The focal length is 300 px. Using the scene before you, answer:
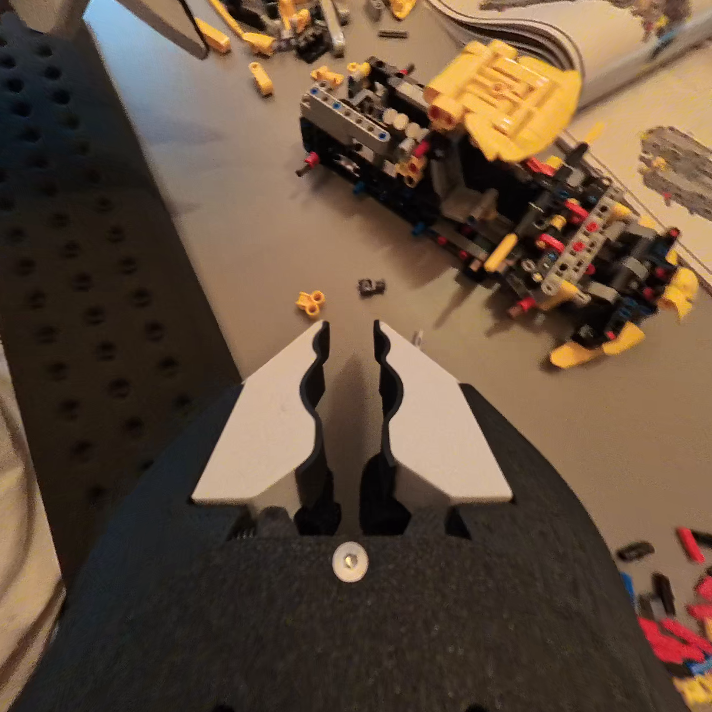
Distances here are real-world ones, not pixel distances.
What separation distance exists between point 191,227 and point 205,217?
11mm

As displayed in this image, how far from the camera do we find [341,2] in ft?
0.80

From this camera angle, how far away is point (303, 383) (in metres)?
0.10

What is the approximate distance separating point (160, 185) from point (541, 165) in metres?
0.24

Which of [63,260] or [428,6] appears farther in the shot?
[428,6]

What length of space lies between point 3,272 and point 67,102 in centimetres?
12.4

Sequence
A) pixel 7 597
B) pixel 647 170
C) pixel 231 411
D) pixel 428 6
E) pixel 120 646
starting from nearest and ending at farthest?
pixel 120 646, pixel 231 411, pixel 7 597, pixel 647 170, pixel 428 6

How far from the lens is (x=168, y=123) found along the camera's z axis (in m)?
0.21

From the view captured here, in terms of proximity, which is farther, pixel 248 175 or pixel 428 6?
pixel 428 6

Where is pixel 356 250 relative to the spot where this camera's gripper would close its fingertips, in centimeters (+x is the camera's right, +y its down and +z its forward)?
(0.1, -5.2, 3.9)

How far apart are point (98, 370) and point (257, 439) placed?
12.7 cm

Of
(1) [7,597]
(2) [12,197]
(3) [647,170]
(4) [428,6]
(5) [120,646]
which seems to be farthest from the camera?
(4) [428,6]

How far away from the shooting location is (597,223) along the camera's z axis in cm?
16.9

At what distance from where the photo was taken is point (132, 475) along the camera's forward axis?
5.42 inches

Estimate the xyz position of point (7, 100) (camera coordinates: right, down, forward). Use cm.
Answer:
(-21.7, -15.9, 18.6)

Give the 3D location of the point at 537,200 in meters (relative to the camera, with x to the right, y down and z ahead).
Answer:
(0.093, -0.080, 0.153)

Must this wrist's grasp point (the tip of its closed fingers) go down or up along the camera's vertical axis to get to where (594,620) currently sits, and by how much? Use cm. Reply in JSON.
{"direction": "down", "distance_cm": 5.6}

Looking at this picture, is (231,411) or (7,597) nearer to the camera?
(231,411)

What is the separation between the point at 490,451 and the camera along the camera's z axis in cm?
7.2

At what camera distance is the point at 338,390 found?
0.17 m

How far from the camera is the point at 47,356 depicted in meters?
0.15

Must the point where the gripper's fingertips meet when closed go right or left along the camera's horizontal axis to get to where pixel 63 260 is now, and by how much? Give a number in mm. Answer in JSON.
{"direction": "left", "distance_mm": 158}

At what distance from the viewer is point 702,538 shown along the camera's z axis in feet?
0.50

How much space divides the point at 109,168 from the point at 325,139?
131 mm

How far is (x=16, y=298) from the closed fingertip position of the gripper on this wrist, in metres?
0.18

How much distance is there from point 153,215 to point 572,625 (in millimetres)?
238

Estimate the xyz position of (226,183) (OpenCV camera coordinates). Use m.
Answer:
(-0.087, -0.117, 0.201)
